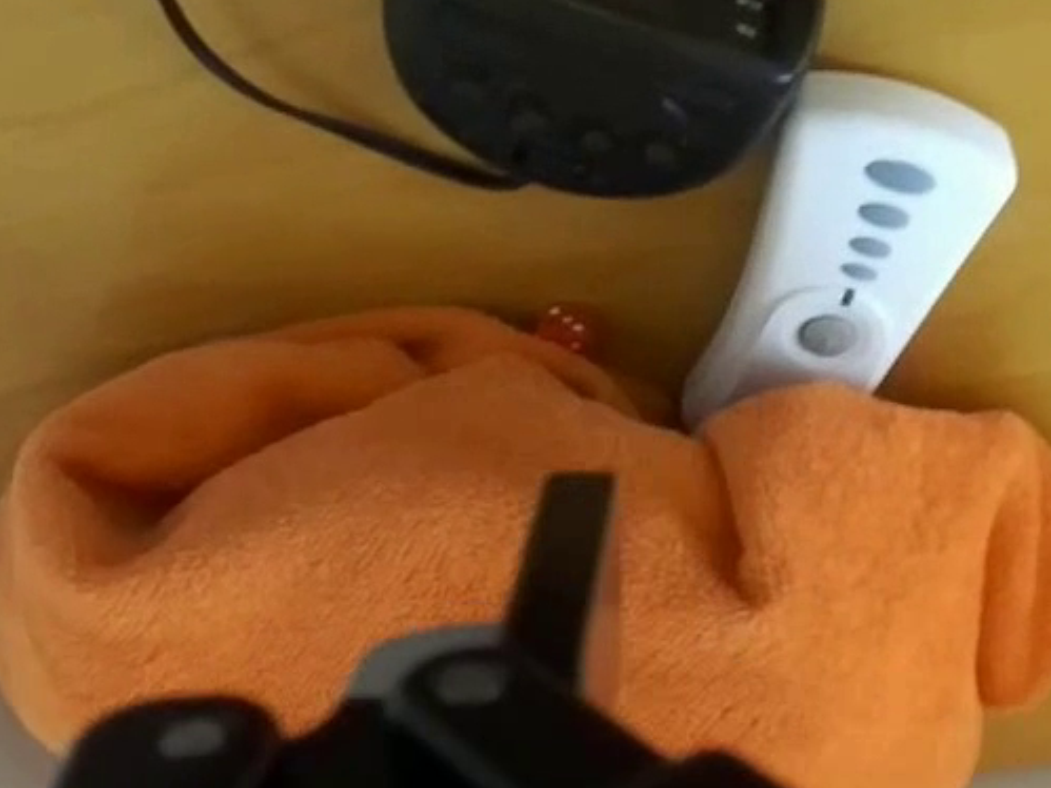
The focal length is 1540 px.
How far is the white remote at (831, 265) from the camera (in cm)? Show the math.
Physical size ≈ 5.0 cm
Opposite edges: (755, 236), (934, 304)
Apparent size = √((934 - 755)² + (304 - 236)²) = 191 px
Depth = focal length · physical size / apparent size = 1540 · 5.0 / 191 = 40.3 cm
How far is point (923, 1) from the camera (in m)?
0.38
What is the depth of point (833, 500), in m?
0.37
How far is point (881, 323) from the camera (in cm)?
40.2
